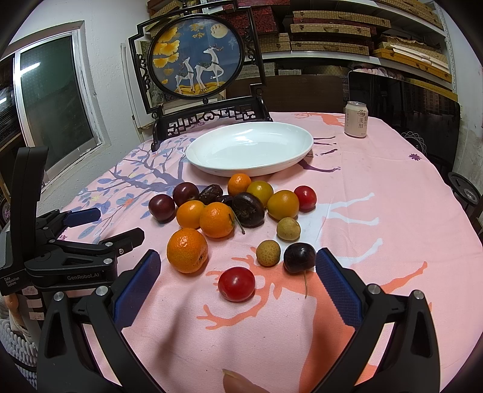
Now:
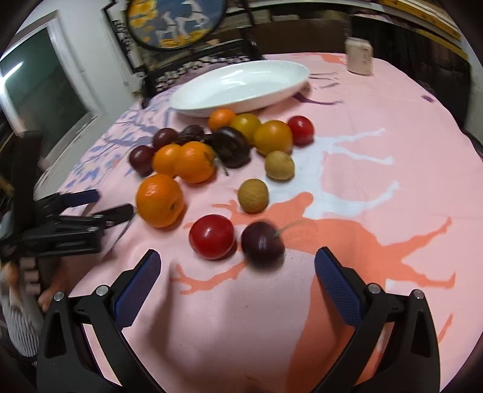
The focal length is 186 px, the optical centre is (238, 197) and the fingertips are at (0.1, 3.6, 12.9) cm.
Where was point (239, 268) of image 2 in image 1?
[257, 308]
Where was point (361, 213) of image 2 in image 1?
[350, 266]
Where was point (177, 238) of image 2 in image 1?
[202, 283]
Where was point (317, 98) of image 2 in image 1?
[318, 165]
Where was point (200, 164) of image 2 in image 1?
[224, 223]
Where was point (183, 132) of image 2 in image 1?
[204, 190]
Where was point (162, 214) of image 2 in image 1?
[192, 263]
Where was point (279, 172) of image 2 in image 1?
[289, 235]
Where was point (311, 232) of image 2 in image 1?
[313, 281]
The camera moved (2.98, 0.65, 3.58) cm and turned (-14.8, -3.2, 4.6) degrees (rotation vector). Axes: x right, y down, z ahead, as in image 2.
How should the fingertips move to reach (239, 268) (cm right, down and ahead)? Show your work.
Same point in image 1: (257, 308)
Lens distortion: too large to triangulate
Depth by eye ~ 12.0 cm
Right of the camera ~ 0.0 cm
Down from the camera ~ 4.8 cm
Offset = (right, down, depth) - fingertips = (0.0, 4.8, 12.0) - (0.1, 3.6, 12.9) = (-0.1, 1.2, -0.9) cm
Between the fingers? yes
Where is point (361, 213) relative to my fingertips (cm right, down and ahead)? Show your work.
Same point in image 1: (350, 266)
Lens distortion: too large to triangulate
Depth by eye ~ 11.8 cm
Right of the camera ~ 9.2 cm
Down from the camera ~ 1.2 cm
Offset = (right, down, depth) - fingertips = (9.2, 1.2, 11.8) - (0.1, 3.6, 12.9) = (9.1, -2.4, -1.1) cm
Between the fingers? no
